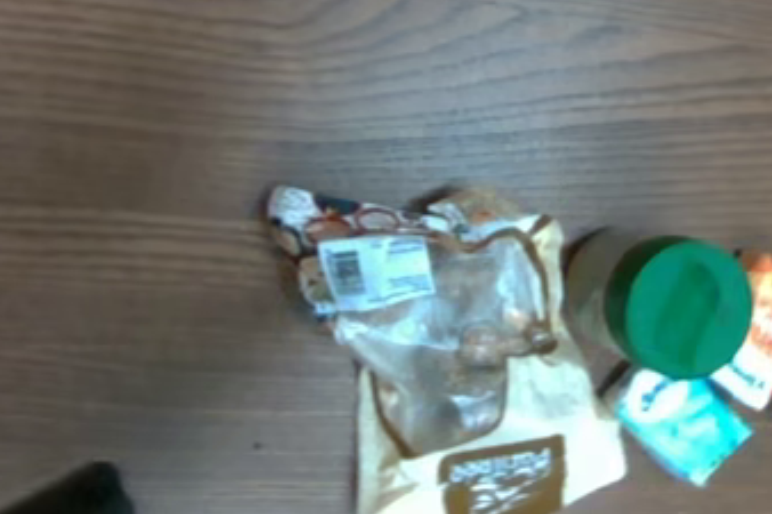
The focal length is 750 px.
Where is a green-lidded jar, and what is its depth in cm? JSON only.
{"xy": [661, 302], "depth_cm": 33.8}
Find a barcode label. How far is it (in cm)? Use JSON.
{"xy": [375, 266], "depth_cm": 34.6}
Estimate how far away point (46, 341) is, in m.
0.355
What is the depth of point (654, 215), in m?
0.425
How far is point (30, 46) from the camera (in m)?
0.341
